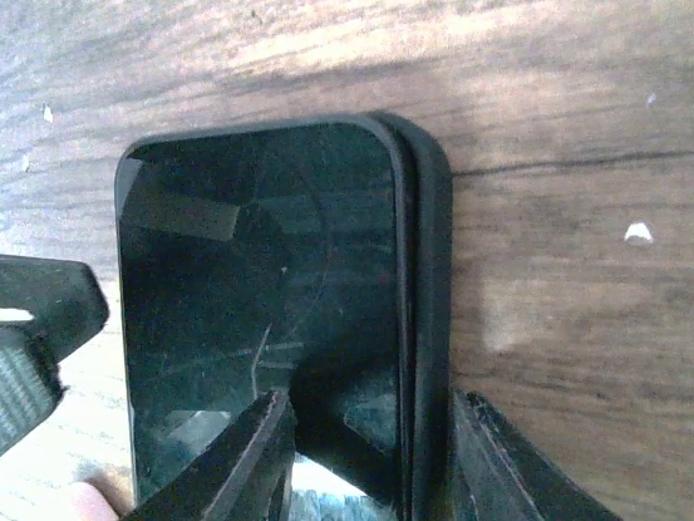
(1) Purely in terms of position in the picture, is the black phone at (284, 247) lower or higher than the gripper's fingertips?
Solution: higher
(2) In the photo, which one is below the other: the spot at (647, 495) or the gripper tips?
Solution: the spot at (647, 495)
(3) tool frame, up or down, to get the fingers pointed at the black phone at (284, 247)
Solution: up
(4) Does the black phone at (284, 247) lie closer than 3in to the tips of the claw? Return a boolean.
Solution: true
